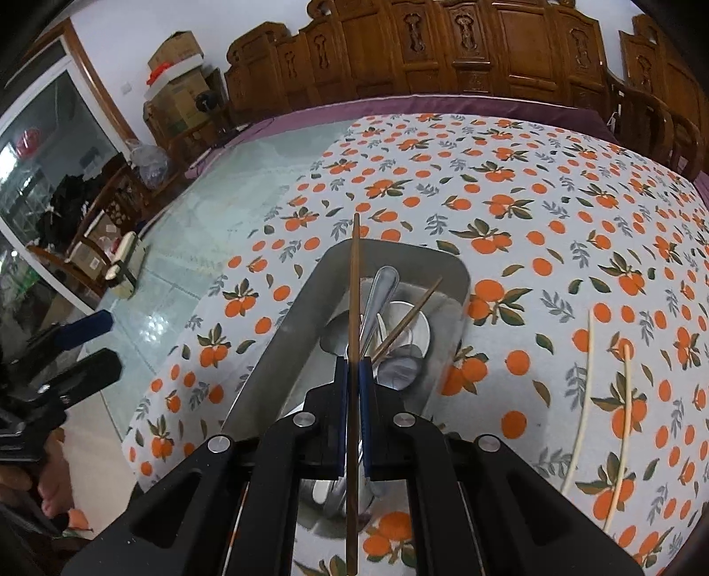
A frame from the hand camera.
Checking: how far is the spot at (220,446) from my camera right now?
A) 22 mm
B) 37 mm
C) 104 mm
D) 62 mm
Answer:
D
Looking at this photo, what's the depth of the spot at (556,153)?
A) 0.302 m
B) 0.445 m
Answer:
A
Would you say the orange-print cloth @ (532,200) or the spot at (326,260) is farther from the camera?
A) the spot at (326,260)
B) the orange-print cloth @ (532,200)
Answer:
B
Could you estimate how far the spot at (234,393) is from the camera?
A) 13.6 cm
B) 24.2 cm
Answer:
B
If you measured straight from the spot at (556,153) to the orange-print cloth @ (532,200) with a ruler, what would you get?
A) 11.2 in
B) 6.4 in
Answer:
B
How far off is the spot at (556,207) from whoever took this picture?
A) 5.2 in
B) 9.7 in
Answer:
B
